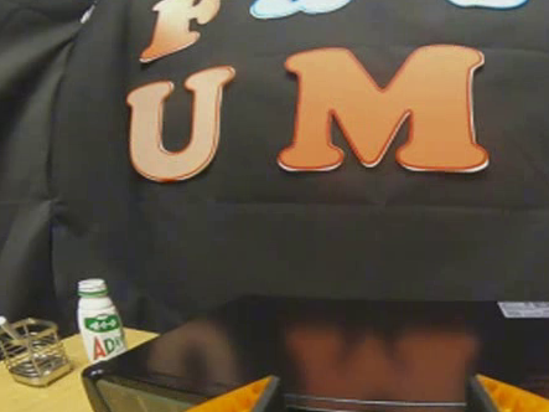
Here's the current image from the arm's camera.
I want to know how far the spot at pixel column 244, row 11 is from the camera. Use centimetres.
81.6 cm.

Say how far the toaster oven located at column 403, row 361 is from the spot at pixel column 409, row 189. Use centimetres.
53.0 cm.

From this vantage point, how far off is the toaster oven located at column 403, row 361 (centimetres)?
19.0 cm.

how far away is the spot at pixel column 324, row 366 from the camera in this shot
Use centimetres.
19.3 cm.

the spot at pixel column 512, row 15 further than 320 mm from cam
Yes.

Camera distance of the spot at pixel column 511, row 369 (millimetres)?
160 mm.

